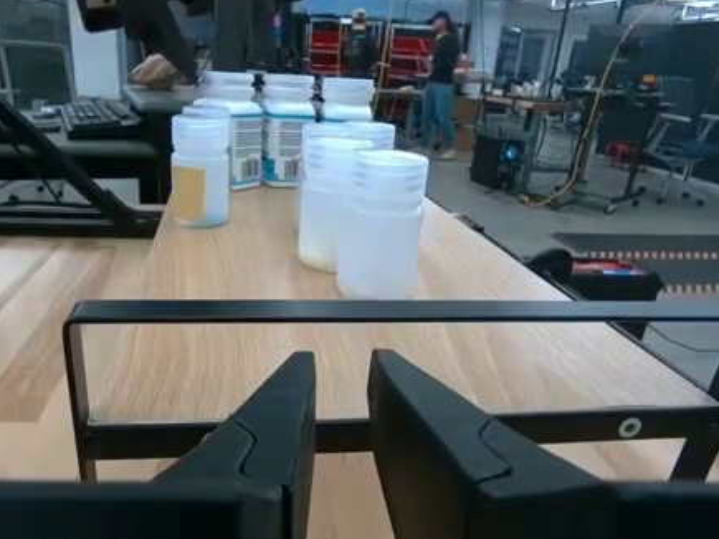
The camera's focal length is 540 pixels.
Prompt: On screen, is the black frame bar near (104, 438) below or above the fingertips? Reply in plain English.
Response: The black frame bar near (104, 438) appears below the fingertips in the image.

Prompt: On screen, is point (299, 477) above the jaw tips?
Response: No.

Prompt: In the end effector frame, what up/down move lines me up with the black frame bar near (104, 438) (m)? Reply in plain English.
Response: Relative to where the jaws point in the wrist view, the black frame bar near (104, 438) is 0.041 metres down.

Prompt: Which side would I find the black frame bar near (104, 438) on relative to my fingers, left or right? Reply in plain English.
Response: Relative to the end effector, the black frame bar near (104, 438) falls on the left.

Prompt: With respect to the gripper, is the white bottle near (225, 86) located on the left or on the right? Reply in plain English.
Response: For alignment with the white bottle near (225, 86), the direction of travel is left.

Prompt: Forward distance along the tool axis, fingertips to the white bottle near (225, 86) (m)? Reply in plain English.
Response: Depth-wise, along the approach, the white bottle near (225, 86) lies in front of the fingers by 0.329 metres.

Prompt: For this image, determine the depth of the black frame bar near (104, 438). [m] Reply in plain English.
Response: Along the camera's viewing axis, the black frame bar near (104, 438) is 0.155 metres out.

